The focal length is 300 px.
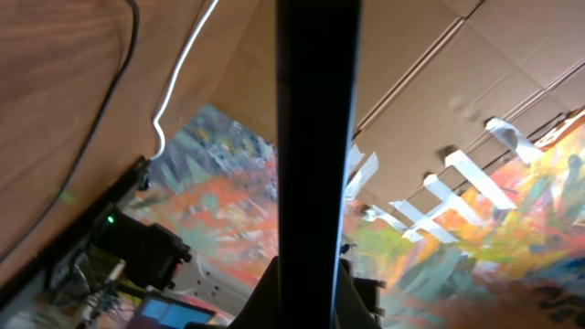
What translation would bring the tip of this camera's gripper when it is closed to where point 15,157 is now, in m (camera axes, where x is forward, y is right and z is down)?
(0.138, -0.219, -0.040)

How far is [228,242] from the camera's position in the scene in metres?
1.354

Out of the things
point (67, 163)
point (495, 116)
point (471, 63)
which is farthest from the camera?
point (495, 116)

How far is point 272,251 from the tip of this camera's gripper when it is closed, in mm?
1310

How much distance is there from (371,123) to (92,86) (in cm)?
77.4

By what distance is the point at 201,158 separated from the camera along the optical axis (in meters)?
1.096

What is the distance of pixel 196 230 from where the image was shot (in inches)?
52.67

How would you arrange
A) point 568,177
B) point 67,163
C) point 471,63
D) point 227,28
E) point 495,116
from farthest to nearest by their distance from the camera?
point 568,177, point 495,116, point 471,63, point 227,28, point 67,163

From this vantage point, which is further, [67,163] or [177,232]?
[177,232]

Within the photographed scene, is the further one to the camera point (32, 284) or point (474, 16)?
point (474, 16)

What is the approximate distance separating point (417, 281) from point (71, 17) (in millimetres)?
1482

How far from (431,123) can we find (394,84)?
0.175 meters

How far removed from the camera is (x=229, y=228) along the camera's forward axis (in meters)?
1.300

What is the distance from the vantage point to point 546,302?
1.304 metres

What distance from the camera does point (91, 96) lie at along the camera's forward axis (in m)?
0.283

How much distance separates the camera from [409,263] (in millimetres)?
1272

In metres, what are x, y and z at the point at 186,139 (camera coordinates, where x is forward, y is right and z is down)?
(1.055, -0.379, -0.092)

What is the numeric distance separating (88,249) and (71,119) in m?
0.268

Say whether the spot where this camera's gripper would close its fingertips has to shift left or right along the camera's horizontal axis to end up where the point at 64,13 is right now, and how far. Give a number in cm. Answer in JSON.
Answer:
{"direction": "left", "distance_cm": 15.0}

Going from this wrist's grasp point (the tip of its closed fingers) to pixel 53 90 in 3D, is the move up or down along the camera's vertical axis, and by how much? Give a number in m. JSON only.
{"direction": "up", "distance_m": 0.092}

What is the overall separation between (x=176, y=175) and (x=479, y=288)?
139.2 centimetres

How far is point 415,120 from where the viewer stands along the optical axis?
892 millimetres

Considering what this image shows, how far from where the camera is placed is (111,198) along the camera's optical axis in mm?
482

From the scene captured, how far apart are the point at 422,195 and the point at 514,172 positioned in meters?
0.286

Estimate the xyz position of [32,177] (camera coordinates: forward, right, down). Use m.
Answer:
(0.270, -0.240, 0.011)

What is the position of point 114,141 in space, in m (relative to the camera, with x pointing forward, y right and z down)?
(0.402, -0.244, -0.033)
